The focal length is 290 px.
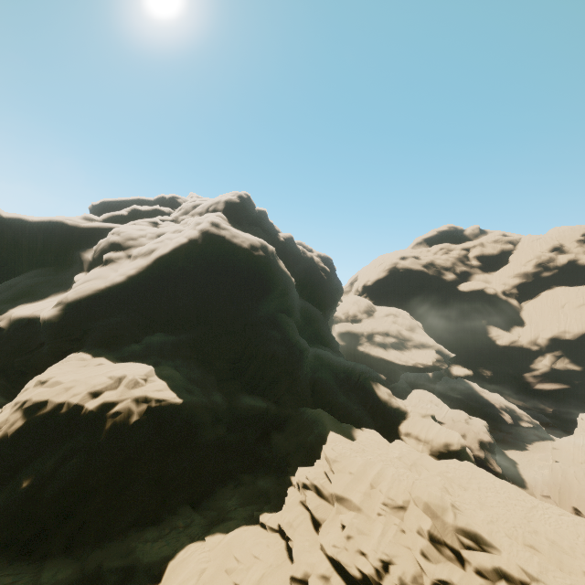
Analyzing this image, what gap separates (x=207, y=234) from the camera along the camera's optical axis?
32.3 meters

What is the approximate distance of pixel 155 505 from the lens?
51.4ft

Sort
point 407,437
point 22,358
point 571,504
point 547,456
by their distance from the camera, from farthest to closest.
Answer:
point 547,456 > point 571,504 > point 407,437 > point 22,358

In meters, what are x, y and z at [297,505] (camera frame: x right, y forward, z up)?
(0.25, 14.27, -10.37)

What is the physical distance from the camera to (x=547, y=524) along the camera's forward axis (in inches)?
728

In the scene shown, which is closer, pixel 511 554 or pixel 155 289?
pixel 511 554

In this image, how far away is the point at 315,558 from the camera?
11.6m

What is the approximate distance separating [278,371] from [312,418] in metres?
5.23

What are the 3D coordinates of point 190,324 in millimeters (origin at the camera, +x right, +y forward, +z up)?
(-9914, 28453, -3157)

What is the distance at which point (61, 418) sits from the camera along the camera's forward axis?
15.1 meters

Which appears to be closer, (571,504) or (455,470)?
(455,470)

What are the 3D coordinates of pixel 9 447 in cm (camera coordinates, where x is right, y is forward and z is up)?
(-1360, 1406, -745)

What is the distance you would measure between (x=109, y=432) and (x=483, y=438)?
180ft

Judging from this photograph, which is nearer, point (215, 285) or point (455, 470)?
point (455, 470)

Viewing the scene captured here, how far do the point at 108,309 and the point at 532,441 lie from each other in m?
80.8

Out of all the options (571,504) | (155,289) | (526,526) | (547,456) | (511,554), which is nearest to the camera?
(511,554)

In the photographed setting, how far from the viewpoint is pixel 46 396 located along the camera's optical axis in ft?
51.8

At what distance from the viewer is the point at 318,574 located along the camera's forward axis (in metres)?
11.2

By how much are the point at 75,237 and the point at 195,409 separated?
2857 centimetres

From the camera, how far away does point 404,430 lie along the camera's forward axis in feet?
111

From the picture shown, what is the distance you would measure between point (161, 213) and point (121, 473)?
40.0m

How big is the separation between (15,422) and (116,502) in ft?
21.5

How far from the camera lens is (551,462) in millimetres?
48688
